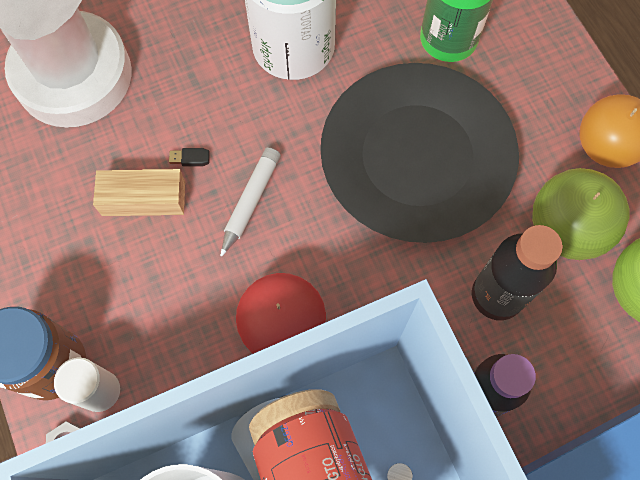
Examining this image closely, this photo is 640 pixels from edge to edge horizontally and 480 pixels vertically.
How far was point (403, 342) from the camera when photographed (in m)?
0.614

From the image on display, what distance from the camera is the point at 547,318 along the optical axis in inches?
26.10

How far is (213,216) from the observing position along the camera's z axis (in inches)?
27.40

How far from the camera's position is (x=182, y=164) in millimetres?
706

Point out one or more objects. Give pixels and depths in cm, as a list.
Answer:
- cylinder [86,385]: 58.0 cm
- marker [250,198]: 68.4 cm

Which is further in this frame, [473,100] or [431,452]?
[473,100]

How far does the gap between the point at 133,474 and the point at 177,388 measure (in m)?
0.185

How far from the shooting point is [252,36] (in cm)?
70.6

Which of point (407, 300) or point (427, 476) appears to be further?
point (427, 476)

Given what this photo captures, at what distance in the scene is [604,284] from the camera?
2.208 feet

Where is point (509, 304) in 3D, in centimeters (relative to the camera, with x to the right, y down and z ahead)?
(15.5, 5.3, 60.9)

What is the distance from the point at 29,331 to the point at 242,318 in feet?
0.533

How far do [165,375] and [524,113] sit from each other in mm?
420

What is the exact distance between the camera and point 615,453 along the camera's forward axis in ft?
1.837

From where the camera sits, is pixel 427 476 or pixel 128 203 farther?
pixel 128 203

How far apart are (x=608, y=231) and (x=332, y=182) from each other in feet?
0.798

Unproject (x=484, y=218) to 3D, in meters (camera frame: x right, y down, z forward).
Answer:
(0.149, -0.020, 0.677)

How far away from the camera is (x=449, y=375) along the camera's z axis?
0.501 meters
